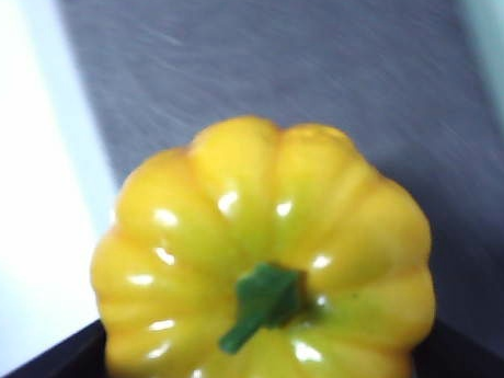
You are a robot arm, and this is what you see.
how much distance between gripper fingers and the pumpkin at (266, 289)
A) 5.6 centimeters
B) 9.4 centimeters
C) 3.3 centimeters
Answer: C) 3.3 centimeters
